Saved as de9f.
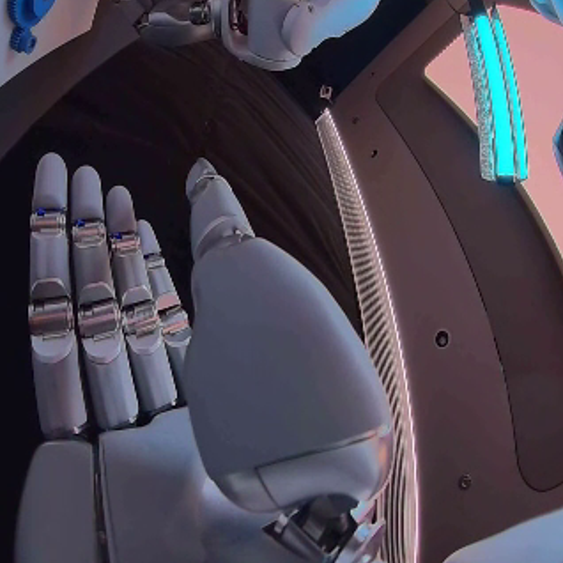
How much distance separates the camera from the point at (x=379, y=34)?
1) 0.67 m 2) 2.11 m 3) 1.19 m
2) 2.11 m
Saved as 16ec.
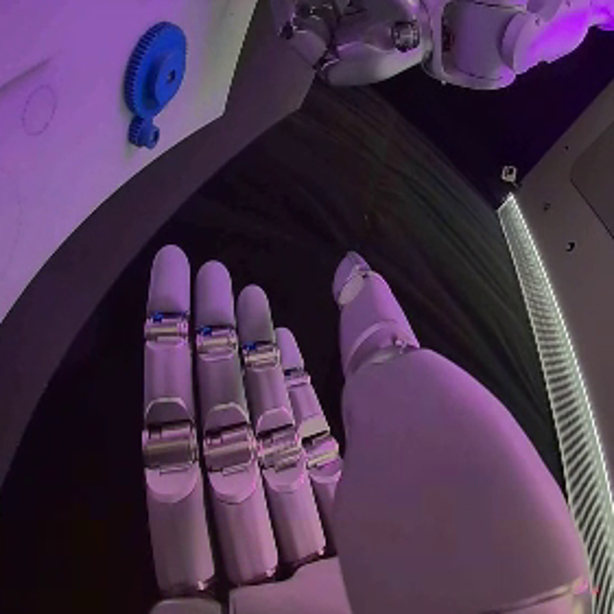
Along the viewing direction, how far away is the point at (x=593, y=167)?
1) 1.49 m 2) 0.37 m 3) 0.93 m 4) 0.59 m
1) 1.49 m
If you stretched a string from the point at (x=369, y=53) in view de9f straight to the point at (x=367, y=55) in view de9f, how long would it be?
0.03 m.
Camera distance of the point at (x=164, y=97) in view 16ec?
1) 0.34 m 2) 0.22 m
2) 0.22 m
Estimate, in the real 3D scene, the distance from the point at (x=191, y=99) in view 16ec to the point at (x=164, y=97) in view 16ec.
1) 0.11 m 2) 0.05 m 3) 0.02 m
2) 0.05 m
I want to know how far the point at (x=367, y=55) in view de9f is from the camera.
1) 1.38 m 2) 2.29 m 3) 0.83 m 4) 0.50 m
2) 2.29 m
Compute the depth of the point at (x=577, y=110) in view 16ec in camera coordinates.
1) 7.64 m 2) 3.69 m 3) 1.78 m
3) 1.78 m
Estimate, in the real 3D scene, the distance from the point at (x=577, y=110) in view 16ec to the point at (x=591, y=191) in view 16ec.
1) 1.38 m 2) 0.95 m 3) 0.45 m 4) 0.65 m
2) 0.95 m
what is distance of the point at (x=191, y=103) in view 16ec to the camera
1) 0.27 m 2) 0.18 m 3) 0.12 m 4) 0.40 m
1) 0.27 m
